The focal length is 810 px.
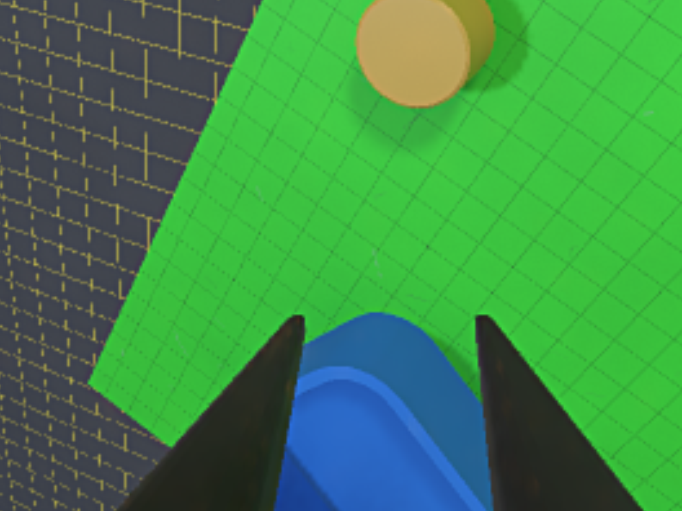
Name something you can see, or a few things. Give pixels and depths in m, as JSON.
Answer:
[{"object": "cylinder", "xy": [424, 40], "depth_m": 0.204}]

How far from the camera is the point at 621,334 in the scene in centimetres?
25.1

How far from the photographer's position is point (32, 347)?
390 mm

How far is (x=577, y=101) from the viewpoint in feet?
0.720

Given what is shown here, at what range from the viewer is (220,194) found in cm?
29.6

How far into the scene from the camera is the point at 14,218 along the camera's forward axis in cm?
35.2
